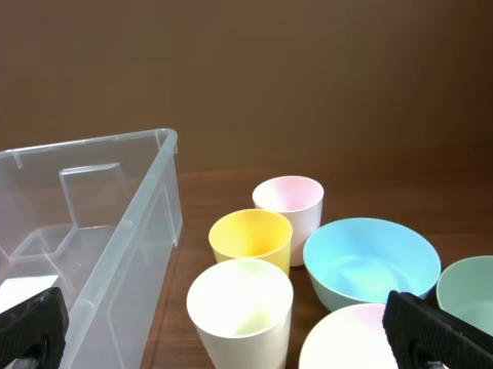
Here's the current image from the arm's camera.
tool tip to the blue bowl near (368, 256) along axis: 22.6cm.
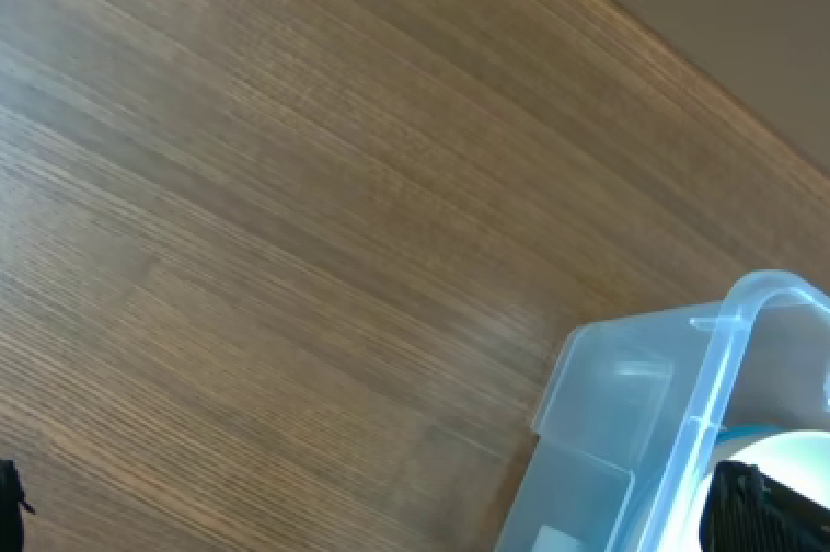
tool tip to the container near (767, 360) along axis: 22.8cm.
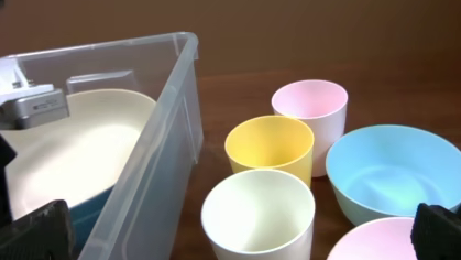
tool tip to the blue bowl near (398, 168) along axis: 22.5cm.
